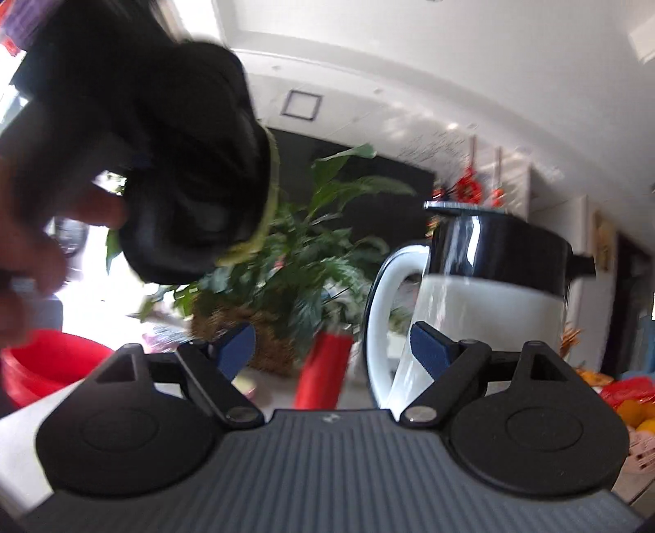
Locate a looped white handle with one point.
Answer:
(385, 310)

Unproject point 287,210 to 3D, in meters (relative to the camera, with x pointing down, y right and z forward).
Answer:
(-0.102, -0.102, 0.692)

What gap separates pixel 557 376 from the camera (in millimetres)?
66

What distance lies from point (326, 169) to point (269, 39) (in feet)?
8.17

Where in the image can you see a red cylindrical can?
[323,369]

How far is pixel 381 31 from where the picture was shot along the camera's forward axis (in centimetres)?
195.4

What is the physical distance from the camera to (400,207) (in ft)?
7.91

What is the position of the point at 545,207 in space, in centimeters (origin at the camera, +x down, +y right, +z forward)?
(-63.1, 285.8, 333.0)

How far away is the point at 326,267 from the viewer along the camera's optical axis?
581 mm

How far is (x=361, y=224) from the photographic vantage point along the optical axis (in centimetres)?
237.1

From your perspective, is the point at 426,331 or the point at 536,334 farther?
the point at 536,334

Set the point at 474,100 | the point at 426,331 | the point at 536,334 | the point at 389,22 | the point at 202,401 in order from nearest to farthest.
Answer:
the point at 202,401
the point at 426,331
the point at 536,334
the point at 389,22
the point at 474,100

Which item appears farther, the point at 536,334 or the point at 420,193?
the point at 420,193

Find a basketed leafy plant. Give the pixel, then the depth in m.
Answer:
(294, 263), 0.552 m

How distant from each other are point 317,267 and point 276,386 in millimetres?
261

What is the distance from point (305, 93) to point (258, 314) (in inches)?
102.17

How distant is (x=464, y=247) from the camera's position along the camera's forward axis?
169 mm

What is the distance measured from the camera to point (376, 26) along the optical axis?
6.299 ft

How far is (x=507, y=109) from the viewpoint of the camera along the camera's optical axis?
233.2 cm

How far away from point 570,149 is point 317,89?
8.995ft
